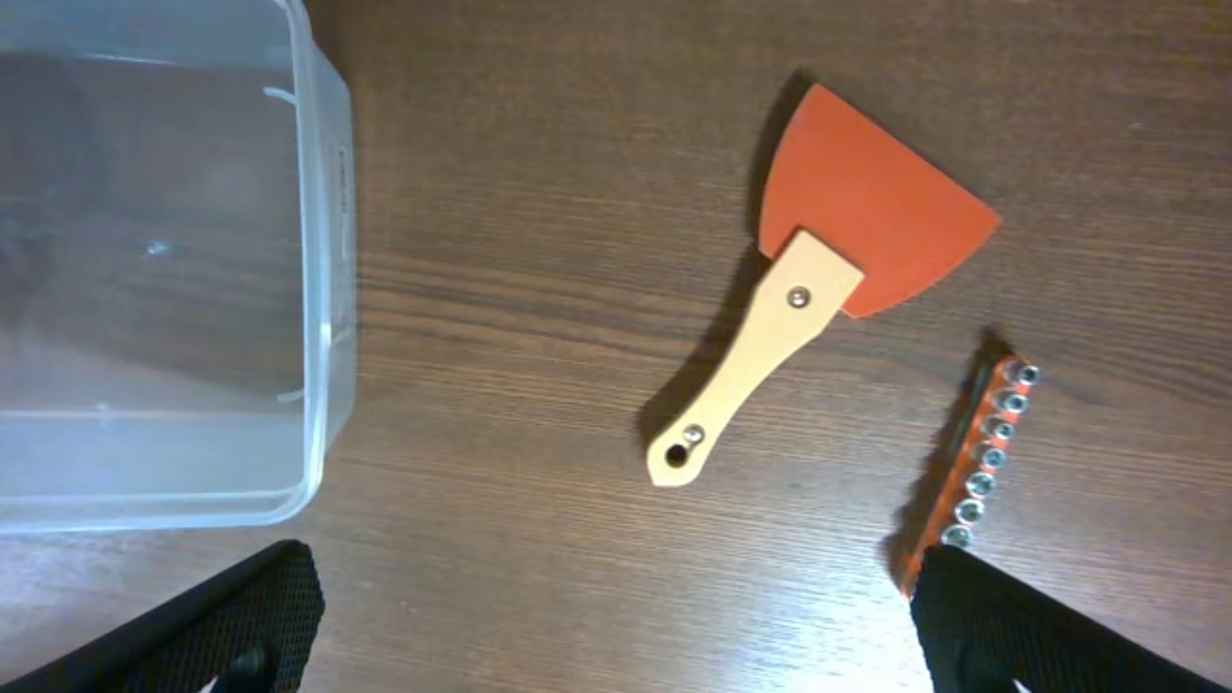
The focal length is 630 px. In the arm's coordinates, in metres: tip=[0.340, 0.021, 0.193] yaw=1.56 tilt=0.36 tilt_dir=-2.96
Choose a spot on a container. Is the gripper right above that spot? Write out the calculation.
Container: pixel (178, 179)
Spot straight below the gripper: (643, 387)
Offset right in the image ≈ -0.232 m
Offset up in the image ≈ 0.100 m
Image right, in the arm's axes = (cos(yaw), sin(yaw)) = (cos(1.56), sin(1.56)) = (0.011, 1.000)
Image up, in the arm's axes = (-sin(yaw), cos(yaw)) = (-1.000, 0.011)
Move = offset right · image right + offset up · image up = -0.232 · (0.011, 1.000) + 0.100 · (-1.000, 0.011) = (-0.103, -0.231) m
Goal = tip + move = (0.340, 0.021) + (-0.103, -0.231) = (0.237, -0.210) m
Length of the move = √((-0.103)² + (-0.231)²) = 0.253 m
Lined up (within 0.02 m)? 0.253 ≥ 0.02, so no
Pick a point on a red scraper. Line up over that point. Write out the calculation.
Red scraper: pixel (874, 224)
Spot straight below the gripper: (643, 387)
Offset right in the image ≈ 0.100 m
Offset up in the image ≈ 0.074 m
Image right, in the arm's axes = (cos(yaw), sin(yaw)) = (cos(1.56), sin(1.56)) = (0.011, 1.000)
Image up, in the arm's axes = (-sin(yaw), cos(yaw)) = (-1.000, 0.011)
Move = offset right · image right + offset up · image up = 0.100 · (0.011, 1.000) + 0.074 · (-1.000, 0.011) = (-0.073, 0.101) m
Goal = tip + move = (0.340, 0.021) + (-0.073, 0.101) = (0.267, 0.122) m
Length of the move = √((-0.073)² + 0.101²) = 0.125 m
Already lined up (within 0.02 m)? 0.125 ≥ 0.02, so no
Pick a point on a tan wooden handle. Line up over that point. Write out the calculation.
Tan wooden handle: pixel (811, 280)
Spot straight below the gripper: (643, 387)
Offset right in the image ≈ 0.073 m
Offset up in the image ≈ 0.050 m
Image right, in the arm's axes = (cos(yaw), sin(yaw)) = (cos(1.56), sin(1.56)) = (0.011, 1.000)
Image up, in the arm's axes = (-sin(yaw), cos(yaw)) = (-1.000, 0.011)
Move = offset right · image right + offset up · image up = 0.073 · (0.011, 1.000) + 0.050 · (-1.000, 0.011) = (-0.049, 0.074) m
Goal = tip + move = (0.340, 0.021) + (-0.049, 0.074) = (0.291, 0.095) m
Length of the move = √((-0.049)² + 0.074²) = 0.089 m
Already lined up (within 0.02 m)? 0.089 ≥ 0.02, so no
